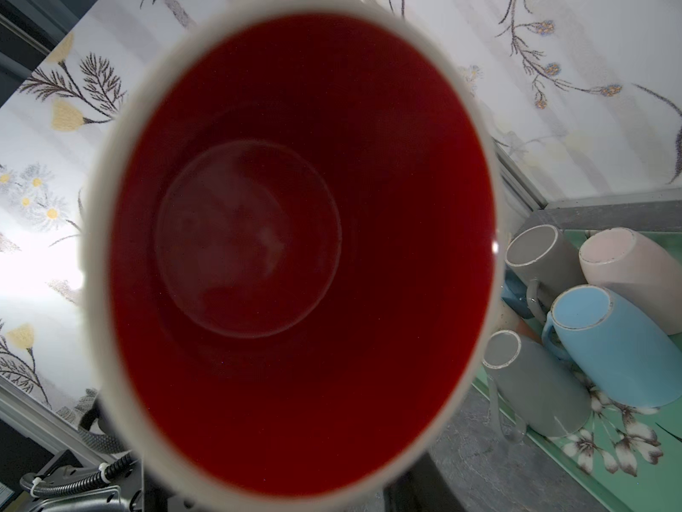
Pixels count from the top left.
Q1. Which sits in front relative to the camera, point (470, 368) or point (20, 316)? Format: JSON
A1. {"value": "point (470, 368)"}

Q2. Compute the depth of point (460, 425) in camera coordinates. I need it in m. Format: JSON
A2. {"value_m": 0.470}

Q3. Tell me whether point (562, 267) is closer to the camera than point (4, 336). Format: JSON
A3. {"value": true}

Q4. Point (60, 167) — depth? I need it in m. Format: JSON
A4. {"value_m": 0.542}

Q5. Estimate how far from the lens point (595, 42) is. I need it in m. Format: JSON
A5. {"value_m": 0.400}

